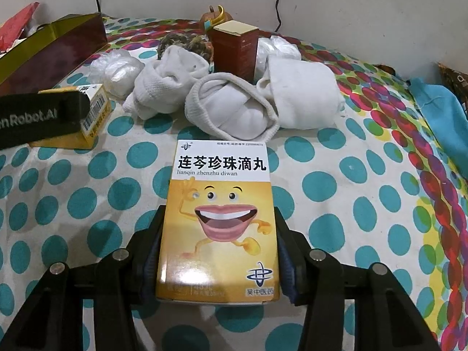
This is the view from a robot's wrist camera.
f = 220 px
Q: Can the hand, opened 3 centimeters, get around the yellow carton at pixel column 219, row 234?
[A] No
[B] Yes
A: [A] No
